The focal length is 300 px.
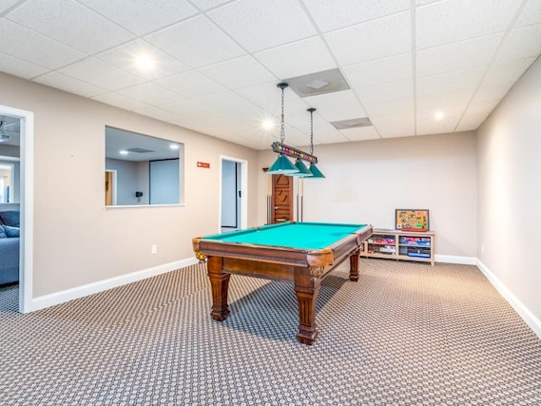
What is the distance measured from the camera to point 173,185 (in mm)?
9468

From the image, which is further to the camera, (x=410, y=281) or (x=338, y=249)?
(x=410, y=281)

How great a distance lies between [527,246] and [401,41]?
7.53ft

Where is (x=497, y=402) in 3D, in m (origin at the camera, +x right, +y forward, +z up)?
(1.31, 1.78, -1.15)

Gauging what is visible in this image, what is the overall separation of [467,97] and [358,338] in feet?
9.92

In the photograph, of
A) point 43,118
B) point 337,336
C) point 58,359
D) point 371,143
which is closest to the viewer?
point 58,359

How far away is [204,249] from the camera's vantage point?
2803mm

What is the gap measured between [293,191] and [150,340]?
4.96 metres

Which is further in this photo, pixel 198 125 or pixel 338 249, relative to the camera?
pixel 198 125

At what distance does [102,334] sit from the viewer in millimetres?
2535

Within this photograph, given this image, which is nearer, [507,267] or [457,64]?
[457,64]

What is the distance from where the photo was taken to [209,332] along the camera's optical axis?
2.62 meters

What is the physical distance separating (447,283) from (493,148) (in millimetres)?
1921

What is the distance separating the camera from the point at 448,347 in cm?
243

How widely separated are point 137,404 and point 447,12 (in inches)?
120

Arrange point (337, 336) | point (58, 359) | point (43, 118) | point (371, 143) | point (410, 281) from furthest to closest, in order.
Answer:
point (371, 143)
point (410, 281)
point (43, 118)
point (337, 336)
point (58, 359)

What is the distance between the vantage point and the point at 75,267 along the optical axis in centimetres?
345

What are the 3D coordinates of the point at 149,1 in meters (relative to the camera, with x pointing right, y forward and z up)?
(-0.74, 1.81, 1.23)

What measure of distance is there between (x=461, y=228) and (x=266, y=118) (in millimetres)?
4009

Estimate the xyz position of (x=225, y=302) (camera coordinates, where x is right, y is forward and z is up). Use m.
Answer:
(-0.44, 2.93, -0.98)

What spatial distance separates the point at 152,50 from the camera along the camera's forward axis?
95.1 inches

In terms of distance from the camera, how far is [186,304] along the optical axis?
3.29 m

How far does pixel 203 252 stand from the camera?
2826mm
